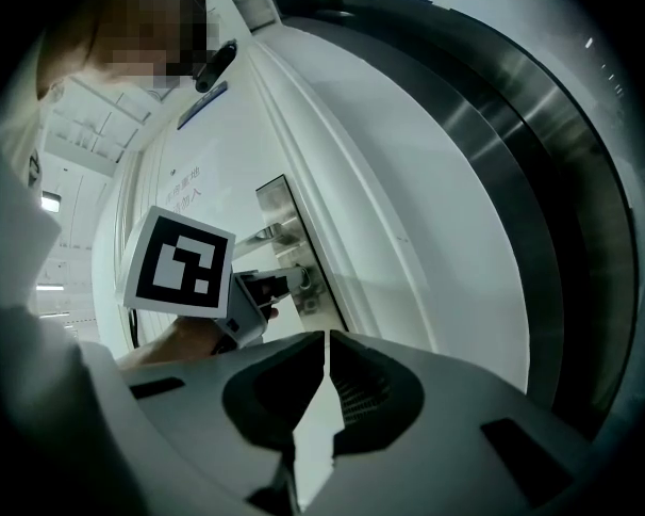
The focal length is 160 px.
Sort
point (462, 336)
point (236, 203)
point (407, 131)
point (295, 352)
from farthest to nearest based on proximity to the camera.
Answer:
point (236, 203), point (407, 131), point (462, 336), point (295, 352)

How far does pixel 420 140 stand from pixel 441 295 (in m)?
0.272

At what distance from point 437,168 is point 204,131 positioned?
0.685 metres

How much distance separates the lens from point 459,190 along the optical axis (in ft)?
0.674

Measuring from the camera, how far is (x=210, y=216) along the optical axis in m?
0.342

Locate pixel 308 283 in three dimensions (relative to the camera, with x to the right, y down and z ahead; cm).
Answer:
(-2.4, 4.2, 26.5)

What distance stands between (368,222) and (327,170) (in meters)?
0.109

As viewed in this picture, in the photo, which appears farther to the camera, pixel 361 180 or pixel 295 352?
pixel 361 180

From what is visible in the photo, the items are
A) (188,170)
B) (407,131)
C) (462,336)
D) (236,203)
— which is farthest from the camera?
(188,170)

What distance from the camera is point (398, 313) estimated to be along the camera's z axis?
7.76 inches

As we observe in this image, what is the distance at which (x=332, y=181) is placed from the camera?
0.231 meters

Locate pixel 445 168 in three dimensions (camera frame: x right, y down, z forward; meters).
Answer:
(0.209, -0.151, 0.211)

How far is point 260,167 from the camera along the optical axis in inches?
12.45

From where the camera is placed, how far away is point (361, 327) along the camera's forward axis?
0.725 ft

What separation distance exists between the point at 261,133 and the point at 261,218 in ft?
0.754

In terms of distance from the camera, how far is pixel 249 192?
12.49 inches

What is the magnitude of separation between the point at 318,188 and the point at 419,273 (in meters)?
0.193

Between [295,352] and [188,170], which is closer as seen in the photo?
[295,352]

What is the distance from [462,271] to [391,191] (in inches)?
6.75

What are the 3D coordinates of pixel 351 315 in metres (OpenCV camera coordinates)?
(0.043, 0.084, 0.227)

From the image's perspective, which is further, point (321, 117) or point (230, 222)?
point (230, 222)

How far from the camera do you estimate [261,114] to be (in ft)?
1.093

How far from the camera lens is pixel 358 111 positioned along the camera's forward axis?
0.251m
